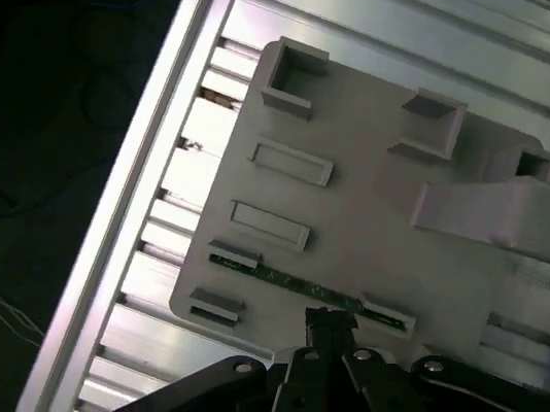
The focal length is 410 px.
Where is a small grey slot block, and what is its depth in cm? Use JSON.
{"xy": [274, 155], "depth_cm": 28.0}
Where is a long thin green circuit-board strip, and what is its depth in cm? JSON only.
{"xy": [265, 273], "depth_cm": 27.7}
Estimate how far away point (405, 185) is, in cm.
29.1
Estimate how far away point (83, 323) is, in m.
0.290
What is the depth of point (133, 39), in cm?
111.4
